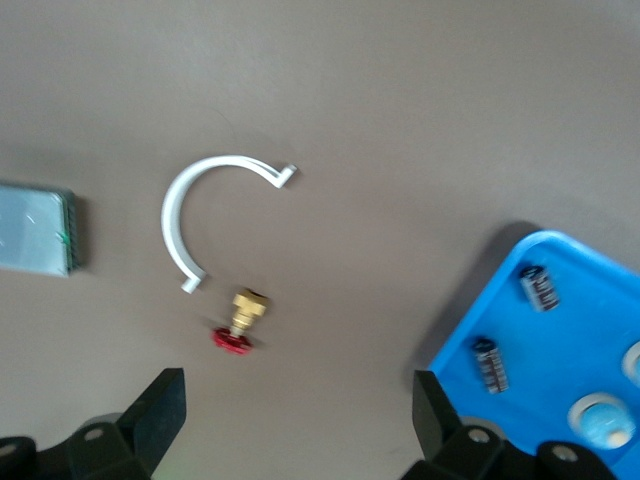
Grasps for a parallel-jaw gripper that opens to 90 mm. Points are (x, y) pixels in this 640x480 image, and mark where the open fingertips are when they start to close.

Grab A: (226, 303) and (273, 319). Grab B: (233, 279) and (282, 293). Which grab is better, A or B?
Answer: A

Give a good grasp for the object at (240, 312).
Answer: [[230, 308], [260, 323]]

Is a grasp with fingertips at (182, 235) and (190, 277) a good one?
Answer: No

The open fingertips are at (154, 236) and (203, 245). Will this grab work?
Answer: No

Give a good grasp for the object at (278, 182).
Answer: [[175, 173], [196, 191]]

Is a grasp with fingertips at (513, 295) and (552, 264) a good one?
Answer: Yes

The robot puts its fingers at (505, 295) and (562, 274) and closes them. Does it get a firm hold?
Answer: Yes

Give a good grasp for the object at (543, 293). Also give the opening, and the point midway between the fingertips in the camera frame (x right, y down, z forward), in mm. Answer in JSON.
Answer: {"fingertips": [[514, 293], [553, 274]], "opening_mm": 49, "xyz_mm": [247, 47, 452]}

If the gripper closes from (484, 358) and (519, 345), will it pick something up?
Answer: No

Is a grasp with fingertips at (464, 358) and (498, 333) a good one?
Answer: Yes

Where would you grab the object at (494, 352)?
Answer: [[468, 367], [506, 356]]

